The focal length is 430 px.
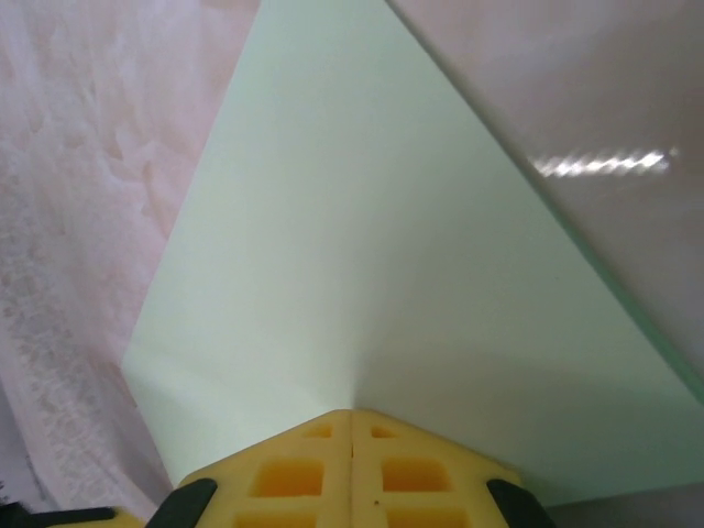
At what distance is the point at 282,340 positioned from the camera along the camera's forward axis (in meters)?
0.102

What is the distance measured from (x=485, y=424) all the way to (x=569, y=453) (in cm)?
1.3

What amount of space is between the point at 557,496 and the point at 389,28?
2.94 inches

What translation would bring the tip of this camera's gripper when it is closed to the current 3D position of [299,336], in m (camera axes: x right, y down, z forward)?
(-0.012, -0.020, 0.004)

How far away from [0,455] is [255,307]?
0.671 metres

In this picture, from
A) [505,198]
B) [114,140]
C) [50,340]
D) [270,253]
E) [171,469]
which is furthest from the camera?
[50,340]

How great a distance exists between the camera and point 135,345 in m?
0.171

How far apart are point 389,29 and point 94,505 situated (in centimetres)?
42.2

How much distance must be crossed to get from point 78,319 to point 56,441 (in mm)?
245

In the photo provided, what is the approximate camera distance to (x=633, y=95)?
46 millimetres

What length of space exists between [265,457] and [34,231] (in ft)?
0.733

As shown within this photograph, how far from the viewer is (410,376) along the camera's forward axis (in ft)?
0.258

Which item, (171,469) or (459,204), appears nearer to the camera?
(459,204)

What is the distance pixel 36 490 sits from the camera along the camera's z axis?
58.8cm

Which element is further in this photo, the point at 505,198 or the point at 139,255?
the point at 139,255

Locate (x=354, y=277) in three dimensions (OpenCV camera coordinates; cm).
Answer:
(0.0, 0.2, 8.1)

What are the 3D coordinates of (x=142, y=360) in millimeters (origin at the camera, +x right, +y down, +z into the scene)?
(-84, 36, 171)

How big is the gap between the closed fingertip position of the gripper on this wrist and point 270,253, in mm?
43

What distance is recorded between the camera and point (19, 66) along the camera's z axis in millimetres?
166

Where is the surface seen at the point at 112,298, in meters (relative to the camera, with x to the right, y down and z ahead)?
(-0.097, 0.012, 0.174)

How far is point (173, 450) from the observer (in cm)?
17.8

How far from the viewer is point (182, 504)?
0.189ft

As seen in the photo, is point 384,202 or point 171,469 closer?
point 384,202

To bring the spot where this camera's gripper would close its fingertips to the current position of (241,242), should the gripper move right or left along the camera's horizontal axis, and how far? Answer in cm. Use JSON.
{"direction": "left", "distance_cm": 2.7}

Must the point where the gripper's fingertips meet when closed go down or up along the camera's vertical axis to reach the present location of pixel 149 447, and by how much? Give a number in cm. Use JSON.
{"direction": "down", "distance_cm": 4.8}

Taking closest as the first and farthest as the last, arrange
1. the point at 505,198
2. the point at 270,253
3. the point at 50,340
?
the point at 505,198 < the point at 270,253 < the point at 50,340

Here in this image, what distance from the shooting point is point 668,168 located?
0.150 ft
